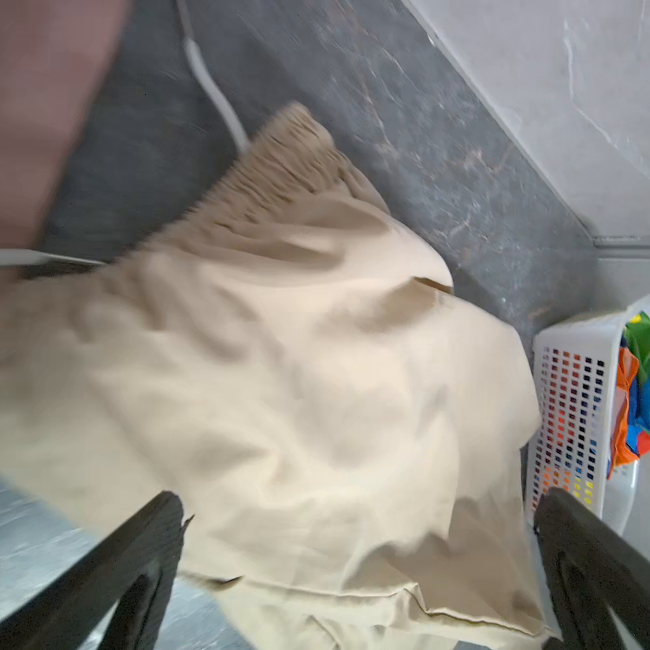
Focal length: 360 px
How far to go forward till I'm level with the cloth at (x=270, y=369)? Around 87 millimeters to go.
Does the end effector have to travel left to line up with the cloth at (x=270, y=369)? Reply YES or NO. YES
